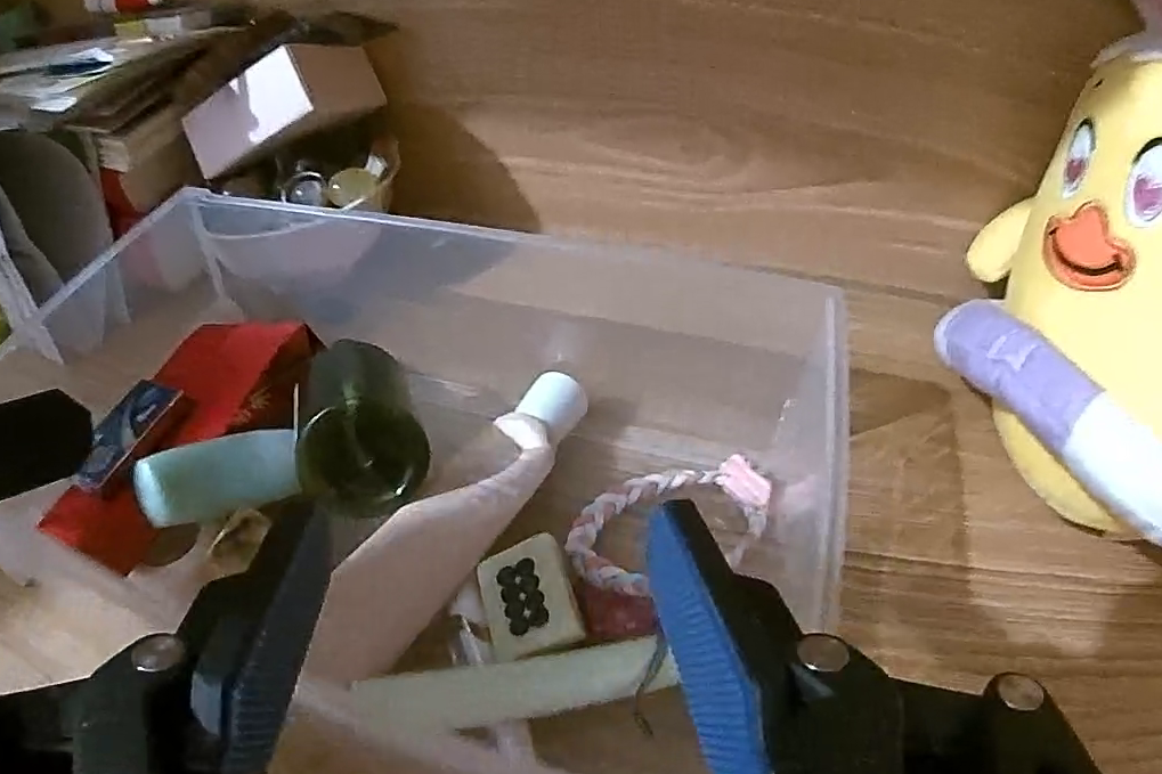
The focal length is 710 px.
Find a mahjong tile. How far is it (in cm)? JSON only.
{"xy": [523, 594], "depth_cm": 18.7}
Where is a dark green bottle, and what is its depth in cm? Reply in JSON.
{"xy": [366, 437], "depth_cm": 20.3}
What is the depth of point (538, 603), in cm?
18.2
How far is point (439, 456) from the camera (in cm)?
25.5
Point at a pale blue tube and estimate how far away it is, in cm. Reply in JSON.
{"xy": [218, 477], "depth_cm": 20.1}
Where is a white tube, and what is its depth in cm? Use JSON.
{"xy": [484, 486], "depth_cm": 22.0}
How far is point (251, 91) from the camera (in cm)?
28.6
